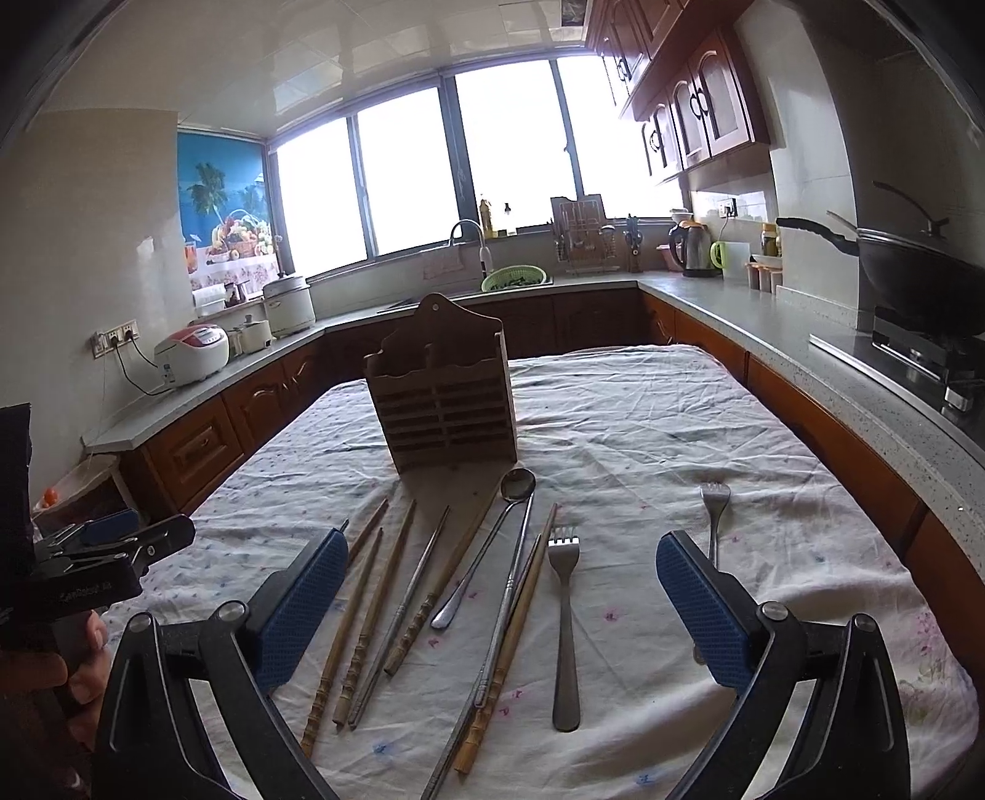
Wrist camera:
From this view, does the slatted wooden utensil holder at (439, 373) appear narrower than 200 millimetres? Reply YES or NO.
YES
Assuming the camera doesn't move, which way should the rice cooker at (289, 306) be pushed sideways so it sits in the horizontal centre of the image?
right
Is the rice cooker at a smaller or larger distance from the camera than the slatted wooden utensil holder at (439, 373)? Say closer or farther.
farther
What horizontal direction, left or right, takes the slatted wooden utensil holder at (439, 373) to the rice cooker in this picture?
left
